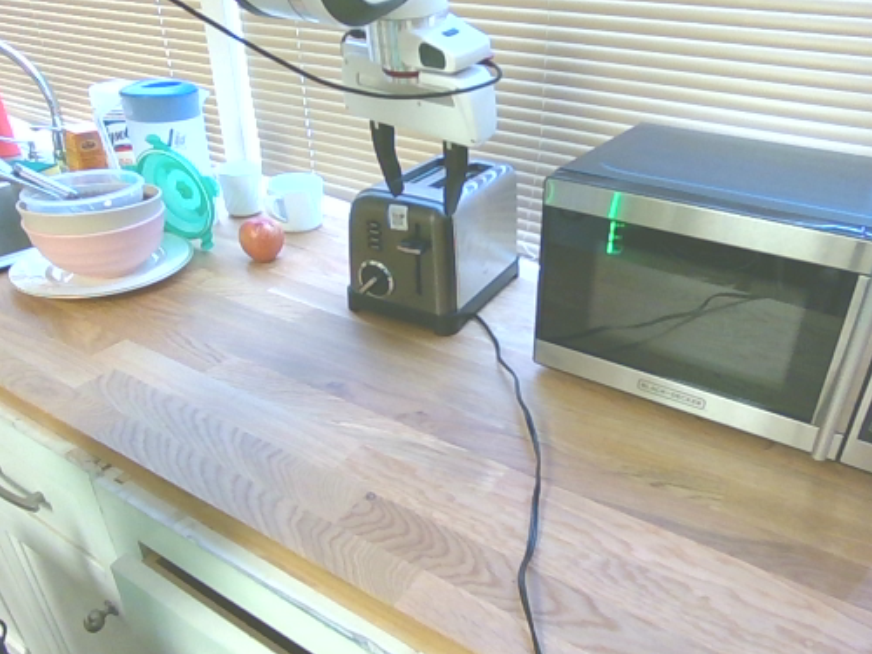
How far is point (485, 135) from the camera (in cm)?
71.1
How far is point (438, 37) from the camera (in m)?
0.669
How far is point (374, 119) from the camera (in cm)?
80.1
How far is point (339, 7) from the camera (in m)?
0.588
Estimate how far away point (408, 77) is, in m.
0.713
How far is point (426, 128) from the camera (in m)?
0.748
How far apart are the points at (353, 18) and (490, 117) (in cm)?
17.1
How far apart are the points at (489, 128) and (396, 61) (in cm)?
11.2
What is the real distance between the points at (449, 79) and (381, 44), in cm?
7.8
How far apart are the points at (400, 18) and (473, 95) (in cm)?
9.9
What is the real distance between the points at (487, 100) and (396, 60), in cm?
9.8
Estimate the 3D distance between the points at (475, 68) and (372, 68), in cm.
13.0
